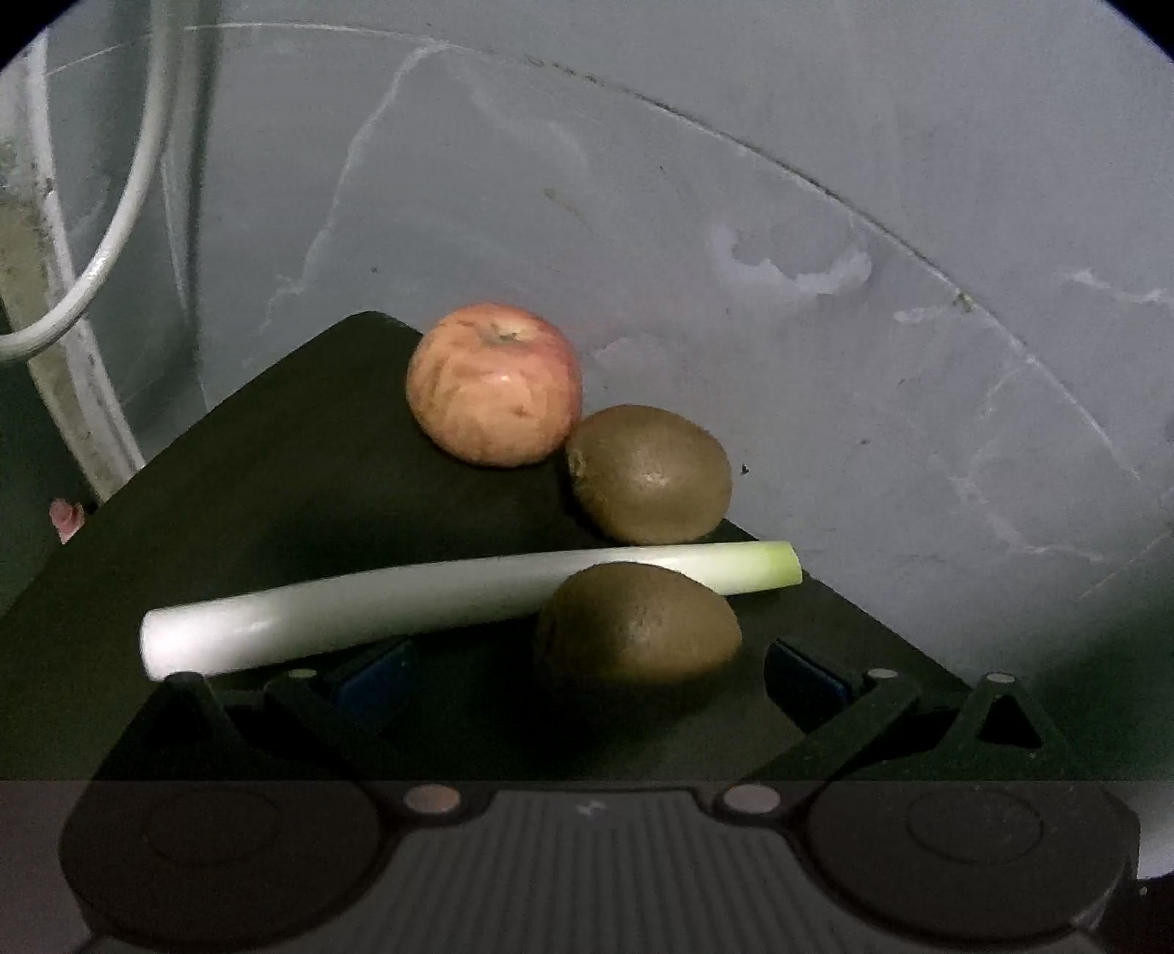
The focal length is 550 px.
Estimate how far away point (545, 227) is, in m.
0.19
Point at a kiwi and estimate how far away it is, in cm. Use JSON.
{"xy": [650, 475], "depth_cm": 17.3}
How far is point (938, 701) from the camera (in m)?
0.08
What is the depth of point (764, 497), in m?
0.23
